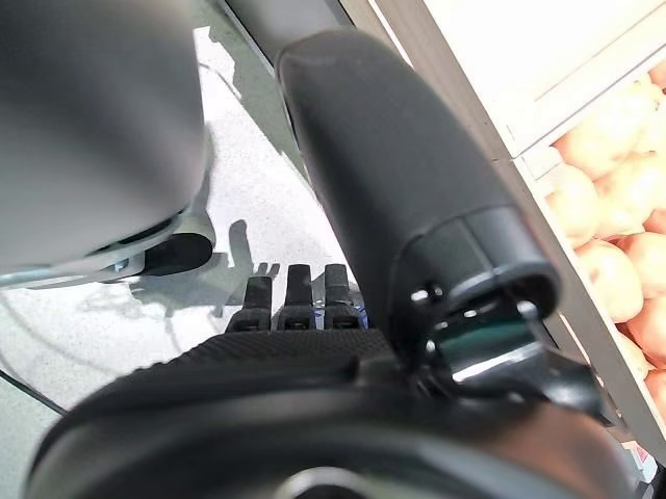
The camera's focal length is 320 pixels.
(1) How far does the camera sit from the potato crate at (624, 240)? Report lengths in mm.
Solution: 256 millimetres
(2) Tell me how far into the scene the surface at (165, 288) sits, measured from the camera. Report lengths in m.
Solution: 0.454 metres
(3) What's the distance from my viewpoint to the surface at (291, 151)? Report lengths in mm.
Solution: 519 millimetres
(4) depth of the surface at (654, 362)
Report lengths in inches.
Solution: 10.8 inches
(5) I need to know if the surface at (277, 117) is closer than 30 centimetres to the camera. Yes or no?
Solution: no
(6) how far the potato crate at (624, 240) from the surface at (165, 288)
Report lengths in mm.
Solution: 521 millimetres
